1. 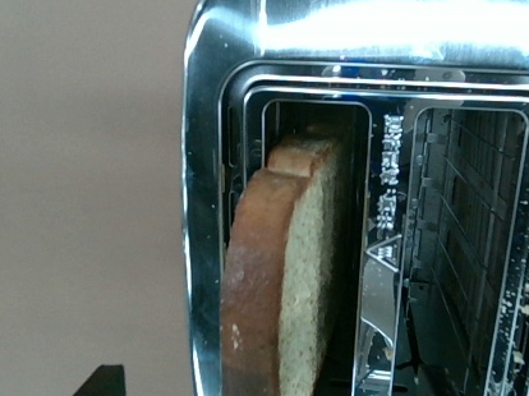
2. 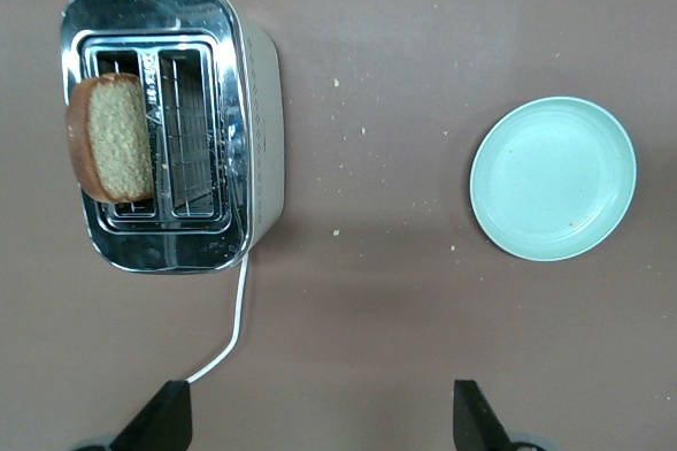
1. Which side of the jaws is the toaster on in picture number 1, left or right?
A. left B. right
B
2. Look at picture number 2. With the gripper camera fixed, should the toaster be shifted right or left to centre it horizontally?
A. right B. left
A
